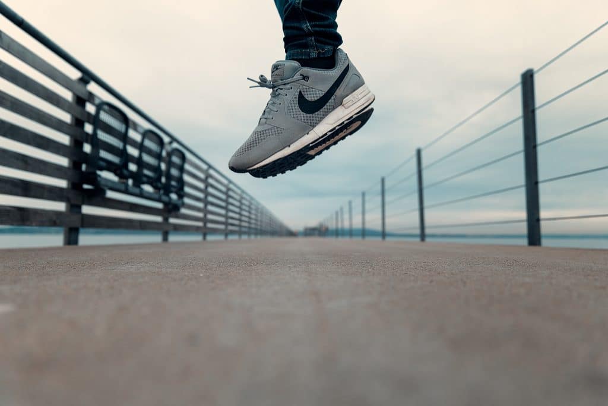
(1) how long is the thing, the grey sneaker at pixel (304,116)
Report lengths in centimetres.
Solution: 27.0 centimetres
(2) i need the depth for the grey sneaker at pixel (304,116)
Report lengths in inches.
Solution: 26.0 inches
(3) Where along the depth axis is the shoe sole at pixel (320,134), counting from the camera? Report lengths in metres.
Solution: 0.662 metres
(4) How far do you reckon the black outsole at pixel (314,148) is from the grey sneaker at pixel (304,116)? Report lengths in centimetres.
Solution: 5.7 centimetres
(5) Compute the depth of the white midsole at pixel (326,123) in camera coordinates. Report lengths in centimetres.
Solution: 66.7 centimetres
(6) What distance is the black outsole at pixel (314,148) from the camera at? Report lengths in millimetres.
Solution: 676 millimetres
